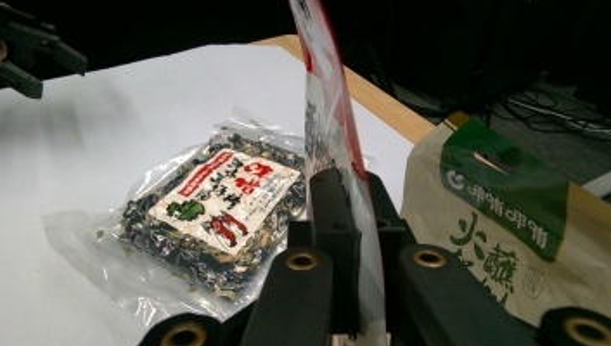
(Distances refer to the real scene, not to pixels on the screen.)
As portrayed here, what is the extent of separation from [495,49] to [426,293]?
5.494 feet

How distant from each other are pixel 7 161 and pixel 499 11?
5.095ft

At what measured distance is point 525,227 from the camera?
169 mm

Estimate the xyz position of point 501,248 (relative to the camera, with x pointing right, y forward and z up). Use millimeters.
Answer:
(99, 188, -38)

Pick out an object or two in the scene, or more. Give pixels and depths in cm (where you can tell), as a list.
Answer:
- green label [516,225]: 17.4 cm
- thin red bag [324,96]

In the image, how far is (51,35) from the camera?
443mm

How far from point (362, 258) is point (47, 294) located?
33.2cm

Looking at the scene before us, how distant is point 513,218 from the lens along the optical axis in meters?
0.175

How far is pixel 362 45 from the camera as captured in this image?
1635 millimetres

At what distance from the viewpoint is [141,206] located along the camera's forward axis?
355 millimetres

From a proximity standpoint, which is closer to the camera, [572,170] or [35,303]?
[35,303]

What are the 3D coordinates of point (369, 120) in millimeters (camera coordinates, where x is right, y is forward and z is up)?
(84, 496, 70)

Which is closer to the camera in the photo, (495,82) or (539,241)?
(539,241)

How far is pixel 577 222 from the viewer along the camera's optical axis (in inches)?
5.53

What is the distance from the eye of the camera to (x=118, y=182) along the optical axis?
1.340 feet

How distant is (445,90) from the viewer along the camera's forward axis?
1.672m

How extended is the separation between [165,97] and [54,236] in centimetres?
25.7

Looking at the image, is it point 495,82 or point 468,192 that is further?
point 495,82
